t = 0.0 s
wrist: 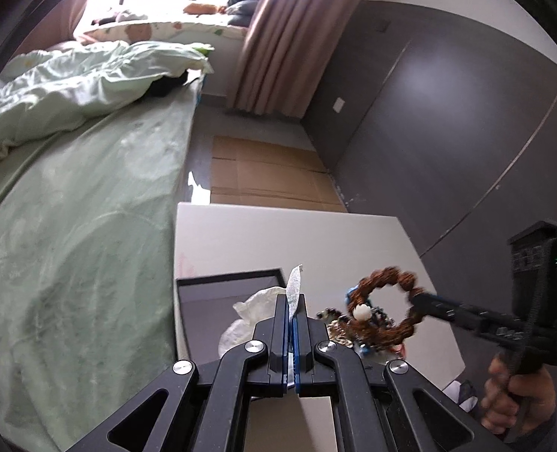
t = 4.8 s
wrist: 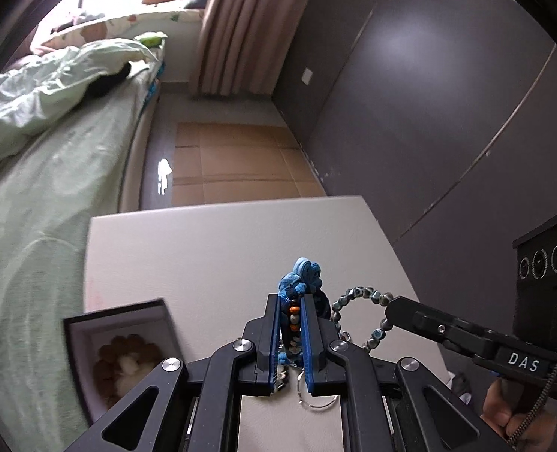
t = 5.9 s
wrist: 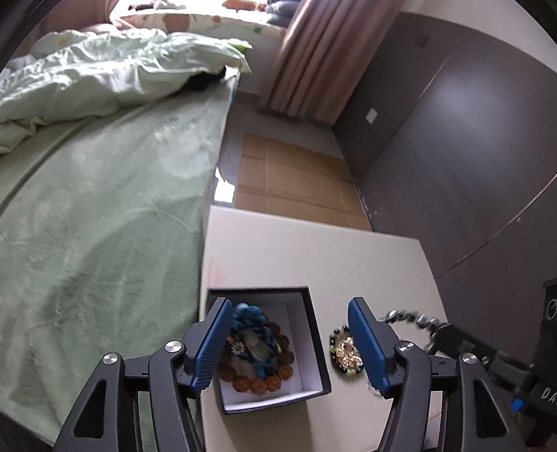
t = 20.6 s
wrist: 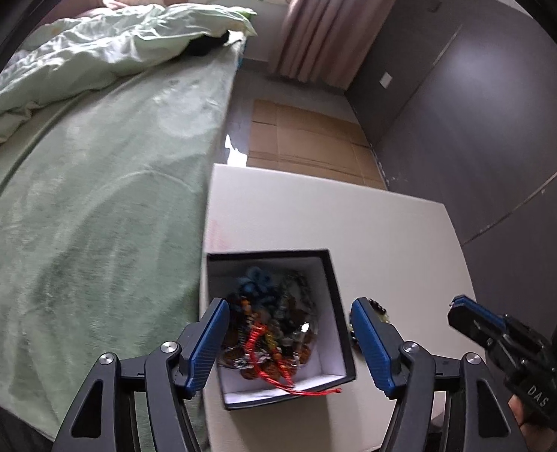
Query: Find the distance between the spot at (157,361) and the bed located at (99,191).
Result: That's roughly 10.1 inches.
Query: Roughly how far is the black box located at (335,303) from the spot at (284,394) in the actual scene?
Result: roughly 3.4 inches
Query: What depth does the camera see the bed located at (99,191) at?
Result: The camera is 8.6 inches from the bed located at (99,191).
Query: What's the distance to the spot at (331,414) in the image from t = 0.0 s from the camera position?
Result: 7.3 inches.
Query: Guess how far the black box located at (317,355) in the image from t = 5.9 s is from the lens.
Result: Close to 7.8 inches.
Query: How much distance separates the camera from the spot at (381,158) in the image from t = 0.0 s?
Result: Estimated at 37.8 inches.
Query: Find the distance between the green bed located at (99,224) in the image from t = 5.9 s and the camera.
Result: The depth is 9.6 inches.
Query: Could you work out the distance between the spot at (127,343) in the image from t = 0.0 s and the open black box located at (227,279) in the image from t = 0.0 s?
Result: I get 5.1 inches.
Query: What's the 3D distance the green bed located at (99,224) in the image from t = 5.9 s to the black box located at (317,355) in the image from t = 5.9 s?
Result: Approximately 12.3 inches.
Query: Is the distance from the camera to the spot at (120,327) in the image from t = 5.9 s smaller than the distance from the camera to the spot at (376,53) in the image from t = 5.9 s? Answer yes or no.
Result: yes
